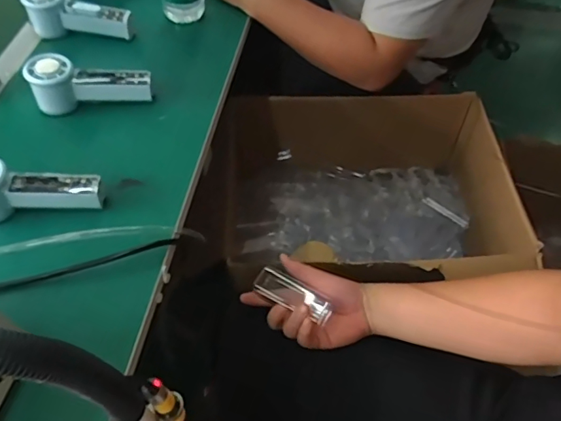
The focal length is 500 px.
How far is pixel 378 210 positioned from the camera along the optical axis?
1087 millimetres

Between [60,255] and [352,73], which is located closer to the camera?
[60,255]

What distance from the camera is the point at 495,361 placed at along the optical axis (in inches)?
22.29

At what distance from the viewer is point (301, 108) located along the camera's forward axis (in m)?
1.01

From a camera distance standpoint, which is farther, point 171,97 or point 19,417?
point 171,97

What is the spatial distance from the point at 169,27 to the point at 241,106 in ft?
0.63

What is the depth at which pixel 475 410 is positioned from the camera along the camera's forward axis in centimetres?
56.1

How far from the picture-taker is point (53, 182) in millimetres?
567

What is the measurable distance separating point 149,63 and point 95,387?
0.59 m

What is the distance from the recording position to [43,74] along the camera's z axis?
0.64 metres

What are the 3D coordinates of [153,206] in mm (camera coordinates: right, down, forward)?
(-155, -5, 621)

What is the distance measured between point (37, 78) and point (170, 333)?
407 millimetres

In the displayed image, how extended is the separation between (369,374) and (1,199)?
1.588 ft

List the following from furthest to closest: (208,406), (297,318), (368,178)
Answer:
(368,178), (208,406), (297,318)

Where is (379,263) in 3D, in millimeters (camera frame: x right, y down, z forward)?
(149, 80, 753)

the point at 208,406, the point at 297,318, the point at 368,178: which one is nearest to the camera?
the point at 297,318

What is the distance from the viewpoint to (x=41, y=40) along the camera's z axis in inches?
30.60

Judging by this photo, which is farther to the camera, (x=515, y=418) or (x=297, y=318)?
(x=297, y=318)

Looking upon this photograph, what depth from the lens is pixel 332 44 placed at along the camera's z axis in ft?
2.68

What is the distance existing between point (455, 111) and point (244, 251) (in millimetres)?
523

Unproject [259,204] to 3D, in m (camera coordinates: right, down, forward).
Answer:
(-0.043, -0.013, 1.049)

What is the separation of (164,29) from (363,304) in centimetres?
54.5

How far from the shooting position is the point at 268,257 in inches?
39.32
